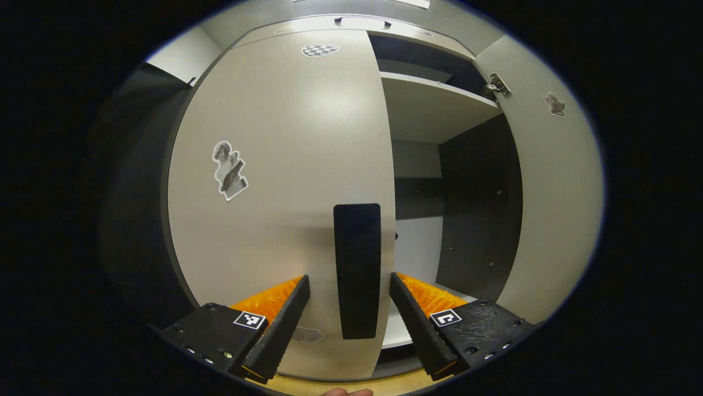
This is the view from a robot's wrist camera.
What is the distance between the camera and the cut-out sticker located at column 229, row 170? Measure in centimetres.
12.4 centimetres
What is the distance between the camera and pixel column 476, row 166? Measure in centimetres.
29.1 centimetres
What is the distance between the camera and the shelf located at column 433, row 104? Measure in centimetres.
21.4 centimetres
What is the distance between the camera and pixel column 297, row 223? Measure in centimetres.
13.1 centimetres
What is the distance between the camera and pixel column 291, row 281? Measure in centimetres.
12.5 centimetres
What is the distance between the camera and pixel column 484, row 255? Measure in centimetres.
26.8 centimetres
